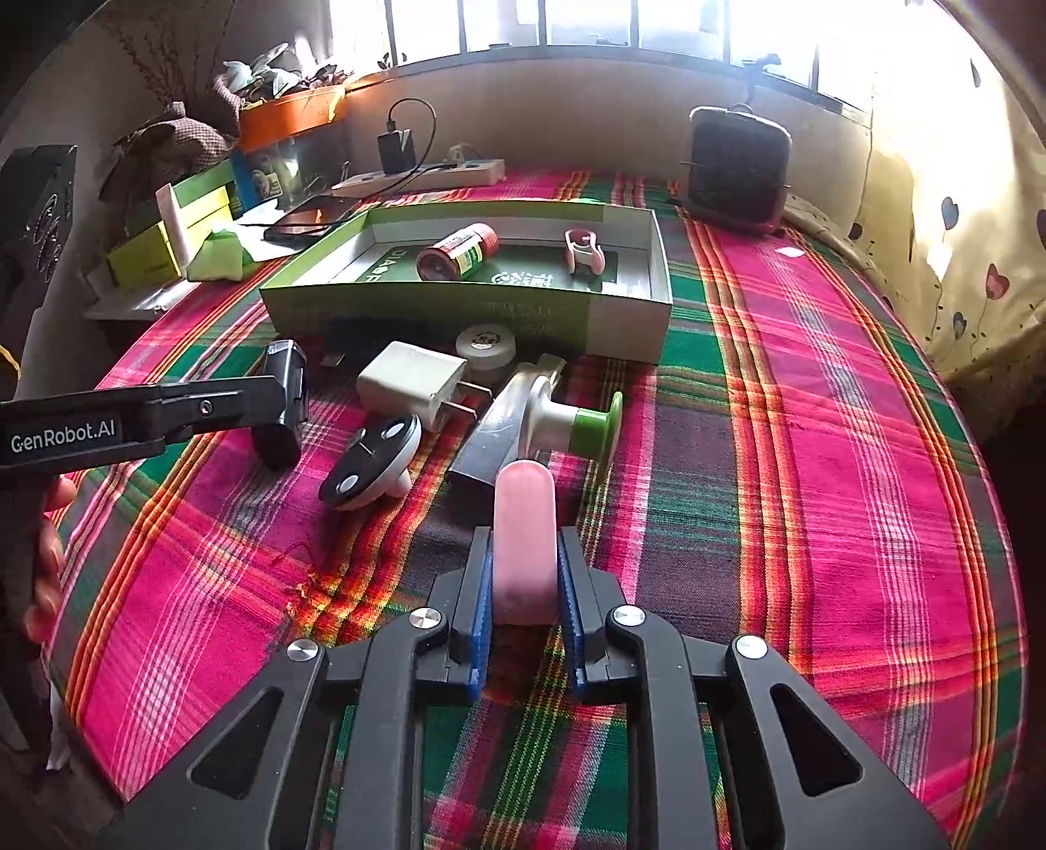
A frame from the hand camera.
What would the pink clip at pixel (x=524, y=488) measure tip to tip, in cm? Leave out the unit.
4.8

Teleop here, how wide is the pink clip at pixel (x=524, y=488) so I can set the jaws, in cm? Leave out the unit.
1.7

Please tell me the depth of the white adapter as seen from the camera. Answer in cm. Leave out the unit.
15.9

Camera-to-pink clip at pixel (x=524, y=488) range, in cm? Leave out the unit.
11.6

